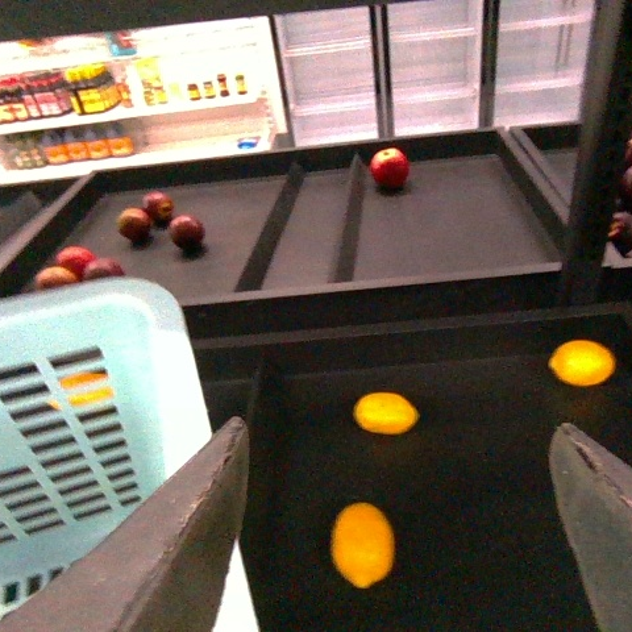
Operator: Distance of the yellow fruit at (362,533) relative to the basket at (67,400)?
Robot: 371 millimeters
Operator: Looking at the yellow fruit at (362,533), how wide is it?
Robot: Best guess: 69 millimeters.
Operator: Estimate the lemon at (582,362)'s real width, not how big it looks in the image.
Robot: It's about 90 millimeters across.
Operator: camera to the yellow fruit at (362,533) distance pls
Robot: 569 millimeters or so.
